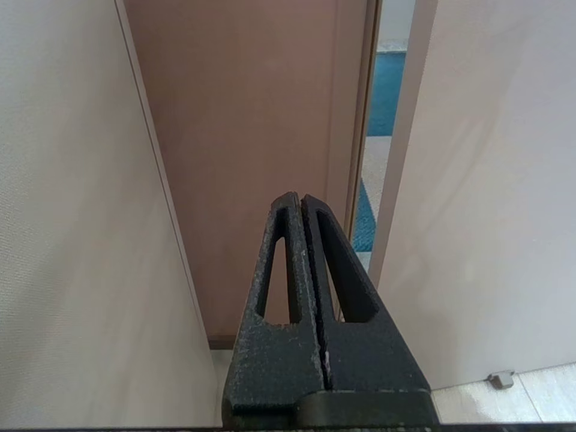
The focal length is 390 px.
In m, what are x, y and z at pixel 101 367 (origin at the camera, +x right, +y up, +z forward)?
(-0.179, -0.145, 0.357)

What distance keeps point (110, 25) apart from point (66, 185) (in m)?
0.23

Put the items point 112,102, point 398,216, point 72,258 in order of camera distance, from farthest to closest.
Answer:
1. point 398,216
2. point 112,102
3. point 72,258

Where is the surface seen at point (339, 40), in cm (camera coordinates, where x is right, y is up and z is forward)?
(8.0, 27.2, 60.9)

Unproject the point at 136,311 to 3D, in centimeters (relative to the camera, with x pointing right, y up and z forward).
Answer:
(-18.3, -11.6, 45.6)

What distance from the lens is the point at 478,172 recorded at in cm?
55.2

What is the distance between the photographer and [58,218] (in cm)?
30.5

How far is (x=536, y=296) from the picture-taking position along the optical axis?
0.71m

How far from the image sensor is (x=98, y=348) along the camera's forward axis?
1.162ft

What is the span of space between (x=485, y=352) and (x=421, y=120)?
536mm

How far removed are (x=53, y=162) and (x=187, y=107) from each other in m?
0.38

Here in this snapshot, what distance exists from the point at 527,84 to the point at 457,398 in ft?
2.12

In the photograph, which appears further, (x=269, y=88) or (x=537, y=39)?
(x=269, y=88)

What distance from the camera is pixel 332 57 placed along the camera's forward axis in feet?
2.05

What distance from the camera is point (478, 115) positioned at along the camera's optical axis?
504mm

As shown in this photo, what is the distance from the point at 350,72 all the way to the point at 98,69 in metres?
0.39

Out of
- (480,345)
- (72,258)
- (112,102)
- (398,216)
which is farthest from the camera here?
(480,345)

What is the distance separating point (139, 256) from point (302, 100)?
37.6 cm

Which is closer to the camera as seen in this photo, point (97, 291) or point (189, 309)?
point (97, 291)

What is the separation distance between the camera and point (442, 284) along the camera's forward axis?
2.202 ft

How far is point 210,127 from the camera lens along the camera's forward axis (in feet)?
2.21

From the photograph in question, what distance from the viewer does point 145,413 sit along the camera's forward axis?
460 mm

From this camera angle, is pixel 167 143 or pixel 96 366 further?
pixel 167 143
